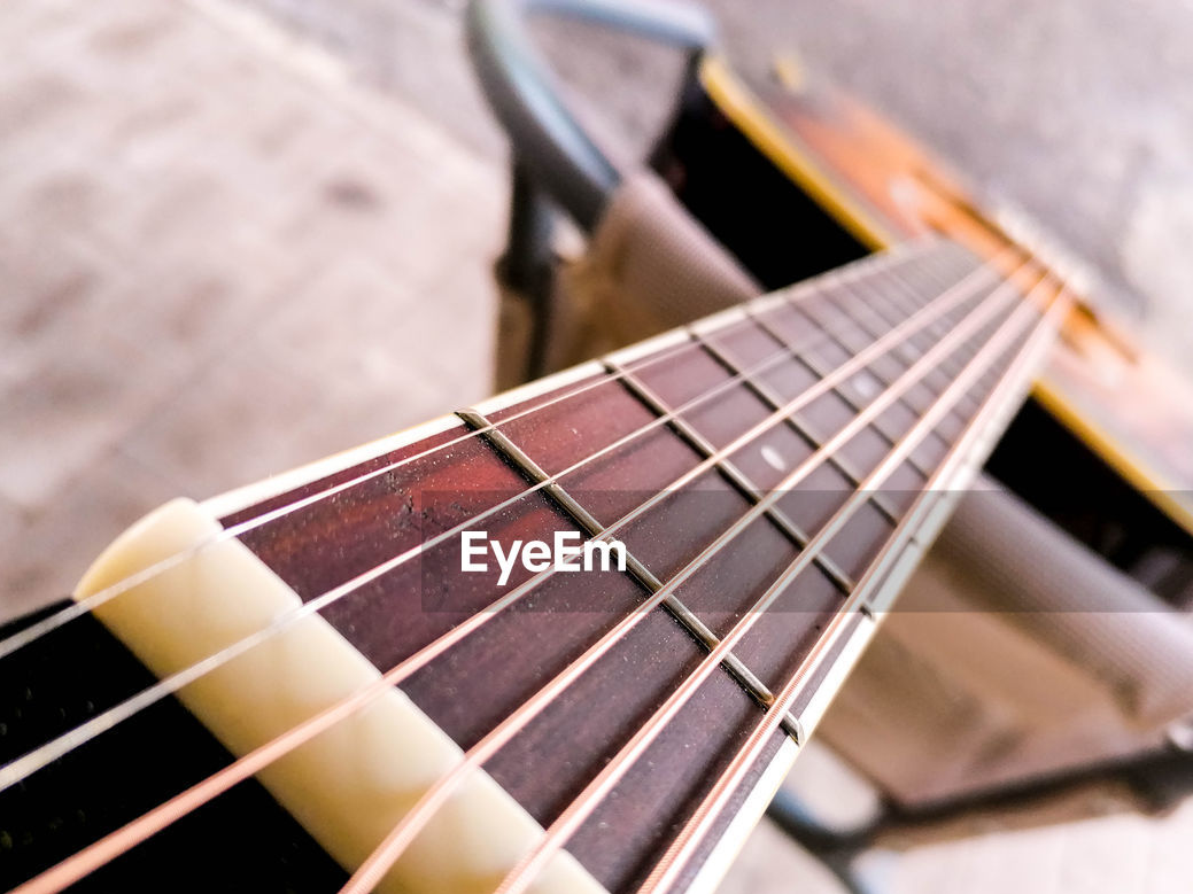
<question>Which is further off, the surface at column 463, row 327 or the guitar neck at column 667, row 512?</question>
<answer>The surface at column 463, row 327.</answer>
<question>How far from the camera would you say the acoustic guitar at column 1084, row 393 is? No need to be exact.</question>
<answer>Around 55 cm.</answer>
<question>Give me the range from the camera to the surface at column 640, row 868. No need to be exact.</question>
<answer>Around 20 cm.</answer>
